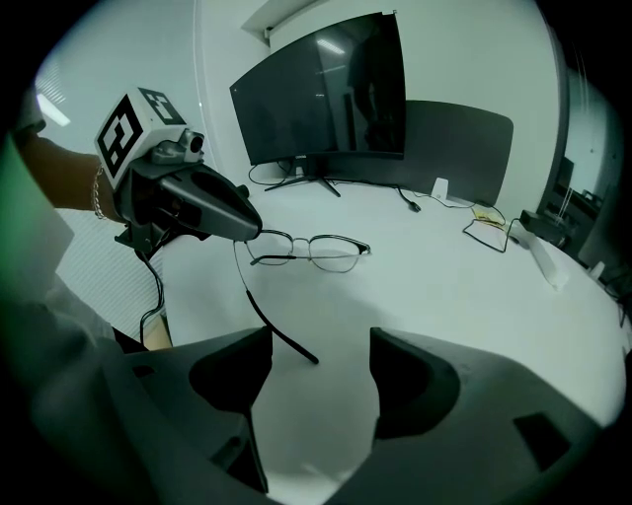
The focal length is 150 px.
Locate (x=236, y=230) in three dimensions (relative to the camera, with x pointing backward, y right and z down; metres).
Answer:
(-0.134, -0.079, -0.024)

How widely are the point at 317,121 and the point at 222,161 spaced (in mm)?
626

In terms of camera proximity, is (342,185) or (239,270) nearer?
(239,270)

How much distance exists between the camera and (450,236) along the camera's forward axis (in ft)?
0.700

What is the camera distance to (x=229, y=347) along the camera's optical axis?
0.052 metres

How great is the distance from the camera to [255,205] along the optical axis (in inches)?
17.47

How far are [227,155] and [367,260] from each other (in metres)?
0.915

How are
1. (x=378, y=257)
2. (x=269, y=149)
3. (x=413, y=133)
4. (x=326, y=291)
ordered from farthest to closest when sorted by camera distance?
(x=269, y=149) → (x=413, y=133) → (x=378, y=257) → (x=326, y=291)

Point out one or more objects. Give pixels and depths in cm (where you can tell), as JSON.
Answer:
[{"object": "monitor", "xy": [326, 90]}, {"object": "glasses", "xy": [336, 253]}, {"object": "table", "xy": [444, 296], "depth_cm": 13.5}]

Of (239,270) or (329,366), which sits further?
(239,270)

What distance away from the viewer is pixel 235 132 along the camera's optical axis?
2.041 feet

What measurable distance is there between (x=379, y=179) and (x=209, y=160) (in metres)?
0.844

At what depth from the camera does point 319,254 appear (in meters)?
0.218

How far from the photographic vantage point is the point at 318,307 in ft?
0.501

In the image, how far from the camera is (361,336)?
4.79 inches

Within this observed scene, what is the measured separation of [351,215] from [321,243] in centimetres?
11.0

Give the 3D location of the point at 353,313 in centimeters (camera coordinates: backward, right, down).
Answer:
(-14.1, 3.5, 5.8)

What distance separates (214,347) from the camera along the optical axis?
1.95 inches
